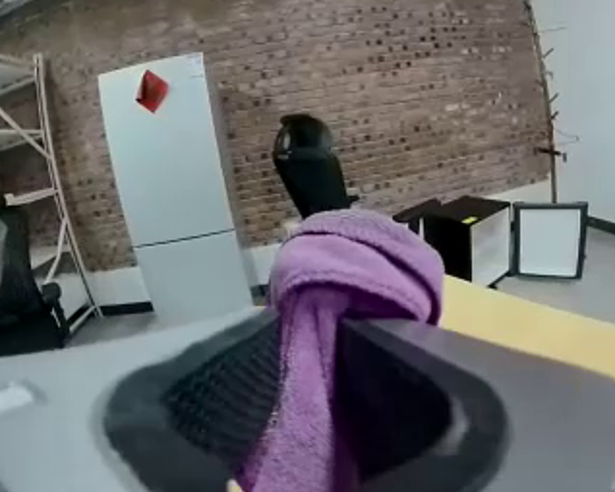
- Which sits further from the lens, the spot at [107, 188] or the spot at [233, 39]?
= spot at [107, 188]
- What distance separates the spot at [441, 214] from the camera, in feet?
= 5.0
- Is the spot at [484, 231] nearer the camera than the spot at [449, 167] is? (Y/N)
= Y
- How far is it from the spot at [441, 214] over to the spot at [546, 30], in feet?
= 6.1
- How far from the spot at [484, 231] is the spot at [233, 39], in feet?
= 6.0
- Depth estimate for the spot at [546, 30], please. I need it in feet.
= 4.9
